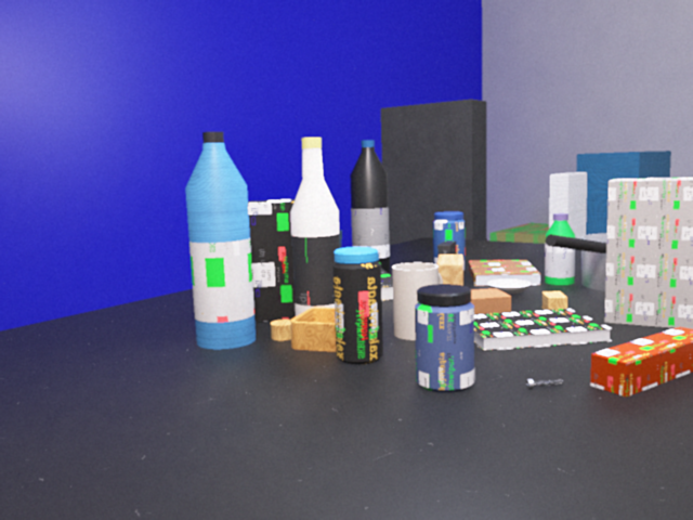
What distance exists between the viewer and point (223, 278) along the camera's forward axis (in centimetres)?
89.9

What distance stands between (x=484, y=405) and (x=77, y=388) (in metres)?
0.485

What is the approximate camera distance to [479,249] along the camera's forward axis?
1824 millimetres

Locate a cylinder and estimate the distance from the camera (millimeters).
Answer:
[280, 329], 945 millimeters

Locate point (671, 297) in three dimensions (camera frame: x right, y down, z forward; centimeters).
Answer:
(48.2, 5.5, 93.3)

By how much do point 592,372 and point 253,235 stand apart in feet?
1.862

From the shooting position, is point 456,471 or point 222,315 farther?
point 222,315

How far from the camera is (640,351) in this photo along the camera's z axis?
0.711m

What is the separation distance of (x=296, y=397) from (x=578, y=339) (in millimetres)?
418

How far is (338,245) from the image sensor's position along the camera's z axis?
3.283 feet

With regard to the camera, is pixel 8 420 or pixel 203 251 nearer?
pixel 8 420

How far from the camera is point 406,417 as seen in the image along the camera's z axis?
25.43 inches

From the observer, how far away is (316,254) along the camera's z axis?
0.976m

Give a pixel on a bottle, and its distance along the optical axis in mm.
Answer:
(560, 257), 1276 mm

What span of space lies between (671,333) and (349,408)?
0.418m

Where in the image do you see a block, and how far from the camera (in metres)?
[553, 300], 1.040 metres

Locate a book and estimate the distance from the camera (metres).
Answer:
(536, 329), 0.887 metres

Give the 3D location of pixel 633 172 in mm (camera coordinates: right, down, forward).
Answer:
(1163, -353, 2549)

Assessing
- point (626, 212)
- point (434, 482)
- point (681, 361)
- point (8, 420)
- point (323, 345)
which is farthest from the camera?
point (626, 212)

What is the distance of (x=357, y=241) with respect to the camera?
4.807 feet

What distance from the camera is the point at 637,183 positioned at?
0.932 meters
